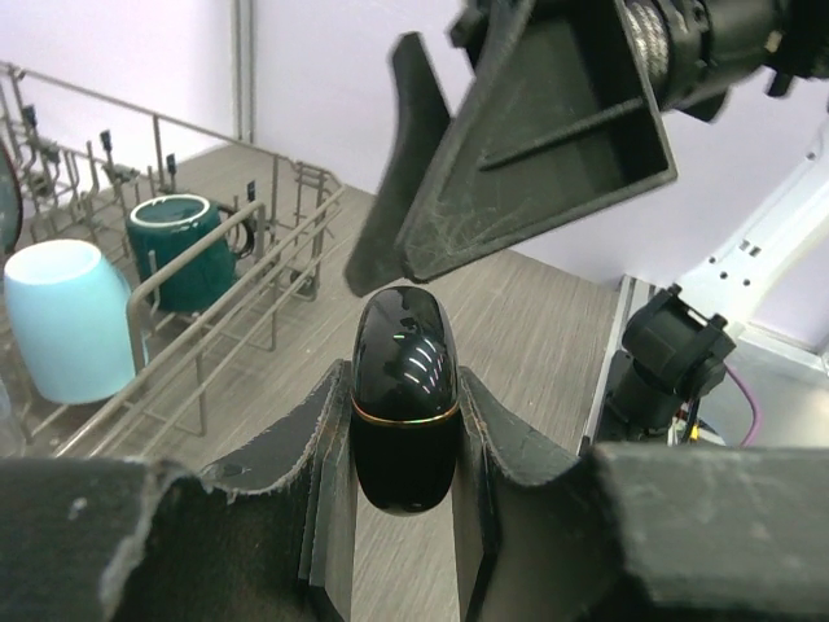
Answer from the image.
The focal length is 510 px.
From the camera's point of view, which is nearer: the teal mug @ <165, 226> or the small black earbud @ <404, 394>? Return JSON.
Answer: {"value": "small black earbud"}
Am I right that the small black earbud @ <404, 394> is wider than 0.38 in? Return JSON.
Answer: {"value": true}
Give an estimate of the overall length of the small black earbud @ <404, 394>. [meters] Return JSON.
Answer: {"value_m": 0.05}
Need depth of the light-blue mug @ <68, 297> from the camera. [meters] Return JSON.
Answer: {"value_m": 0.34}
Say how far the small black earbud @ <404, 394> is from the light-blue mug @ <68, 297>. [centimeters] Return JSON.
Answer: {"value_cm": 33}
